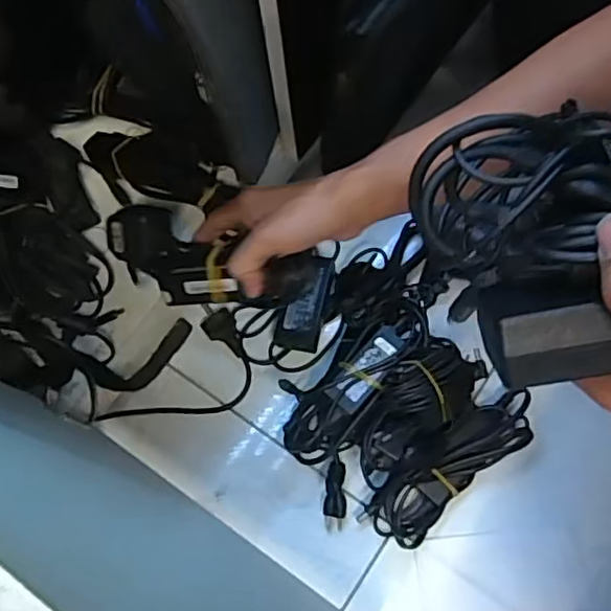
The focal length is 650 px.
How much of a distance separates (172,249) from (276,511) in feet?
0.969

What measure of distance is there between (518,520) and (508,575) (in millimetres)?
54

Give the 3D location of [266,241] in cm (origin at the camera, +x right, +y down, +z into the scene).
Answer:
(-2.8, -4.7, 47.1)

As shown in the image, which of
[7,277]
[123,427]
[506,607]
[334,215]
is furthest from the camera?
[123,427]

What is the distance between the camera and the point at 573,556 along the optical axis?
64.6 cm

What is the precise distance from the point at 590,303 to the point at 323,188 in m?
0.259

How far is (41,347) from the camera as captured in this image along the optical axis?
58.8 centimetres

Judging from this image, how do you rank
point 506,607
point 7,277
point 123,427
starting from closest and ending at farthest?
point 7,277 < point 506,607 < point 123,427

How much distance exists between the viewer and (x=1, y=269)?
0.574 metres

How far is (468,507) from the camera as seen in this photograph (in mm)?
661

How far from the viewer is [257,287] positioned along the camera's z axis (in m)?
0.490

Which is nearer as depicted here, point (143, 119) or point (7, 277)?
point (7, 277)

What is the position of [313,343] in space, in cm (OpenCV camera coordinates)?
(0.9, 4.2, 71.5)

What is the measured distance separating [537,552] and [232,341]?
0.382m

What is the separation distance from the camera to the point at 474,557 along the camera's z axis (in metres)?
0.649

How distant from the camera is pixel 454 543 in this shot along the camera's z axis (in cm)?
65.4

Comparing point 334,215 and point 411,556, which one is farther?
point 411,556

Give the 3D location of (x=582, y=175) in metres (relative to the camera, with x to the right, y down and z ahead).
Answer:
(0.118, -0.055, 0.276)

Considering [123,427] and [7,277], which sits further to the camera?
[123,427]

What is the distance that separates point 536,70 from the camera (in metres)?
0.419

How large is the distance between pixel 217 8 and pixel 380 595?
0.545 m

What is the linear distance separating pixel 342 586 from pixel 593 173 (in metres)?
0.501

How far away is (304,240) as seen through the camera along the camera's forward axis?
0.475 metres
